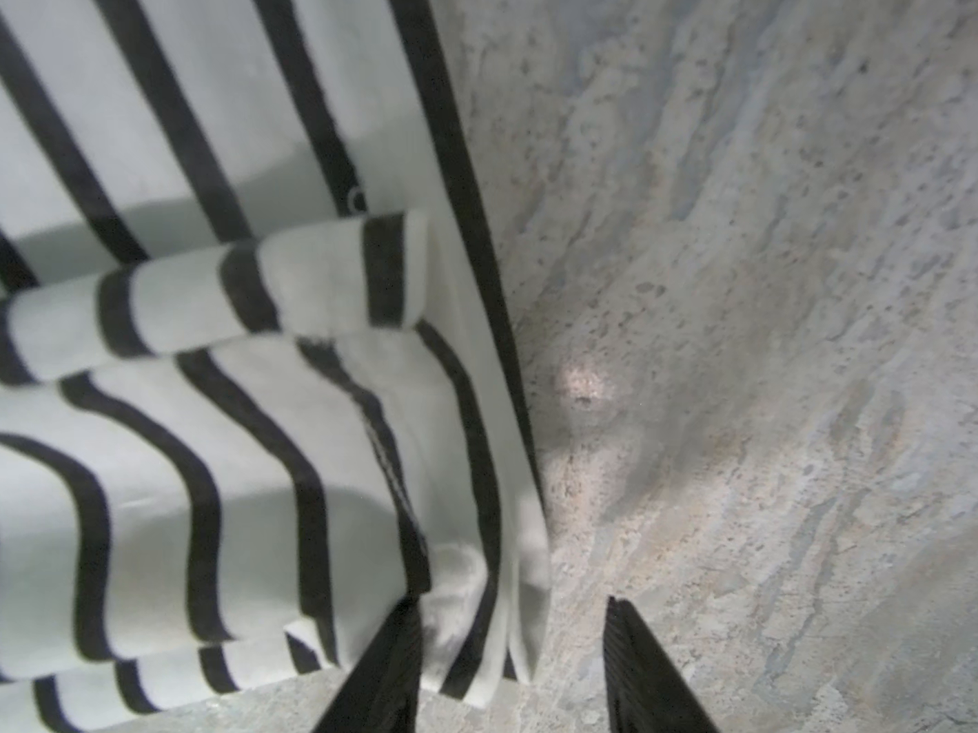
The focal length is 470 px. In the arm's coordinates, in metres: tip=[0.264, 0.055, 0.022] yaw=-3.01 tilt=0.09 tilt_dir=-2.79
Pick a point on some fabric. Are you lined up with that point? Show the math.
Fabric: at (182, 432)
Going straight down, the gripper lands at: (502, 606)
Offset right in the picture ≈ -0.056 m
Offset up in the picture ≈ 0.040 m
Picture right, in the arm's axes = (cos(yaw), sin(yaw)) = (cos(-3.01), sin(-3.01)) = (-0.991, -0.131)
Picture up, in the arm's axes = (-sin(yaw), cos(yaw)) = (0.131, -0.991)
Move = offset right × picture right + offset up × picture up = -0.056 × (-0.991, -0.131) + 0.040 × (0.131, -0.991) = (0.061, -0.032) m
Target = tip + move = (0.264, 0.055) + (0.061, -0.032) = (0.325, 0.023) m
Distance to move = √(0.061² + (-0.032)²) = 0.069 m
Lined up (within 0.02 m)? 0.069 ≥ 0.02, so no
